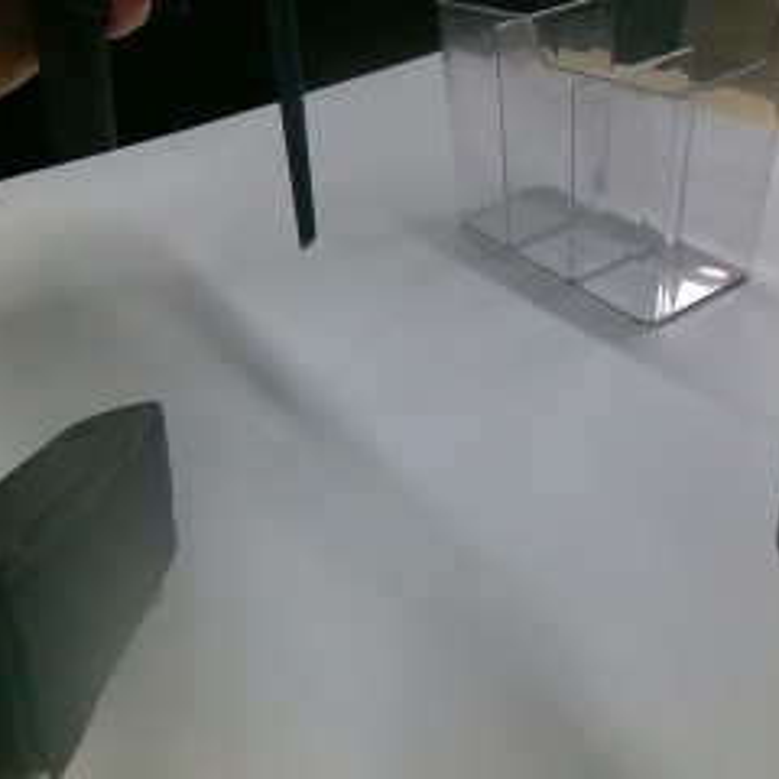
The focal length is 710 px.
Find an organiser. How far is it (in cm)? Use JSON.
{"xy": [618, 95], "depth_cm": 22.1}
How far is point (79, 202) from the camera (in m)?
0.43
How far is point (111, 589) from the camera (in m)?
0.08
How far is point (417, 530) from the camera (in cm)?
19.7
